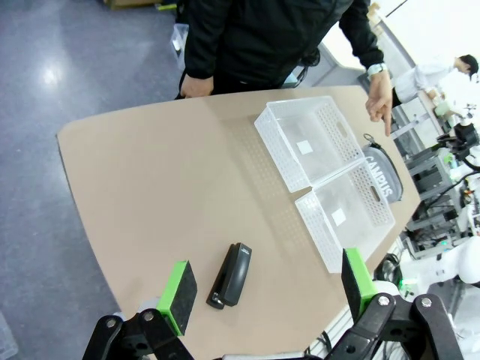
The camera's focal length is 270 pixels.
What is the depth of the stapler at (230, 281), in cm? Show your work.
Actual size ≈ 12.1 cm
Edges: (218, 309), (246, 245)
Size in the image = √((246 − 218)² + (309 − 245)²) = 70 px
Depth = focal length × actual size ÷ size in the image = 270 × 12.1 ÷ 70 = 46.7 cm
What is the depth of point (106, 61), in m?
1.50
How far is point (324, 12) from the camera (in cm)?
52.2
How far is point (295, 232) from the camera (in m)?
0.59
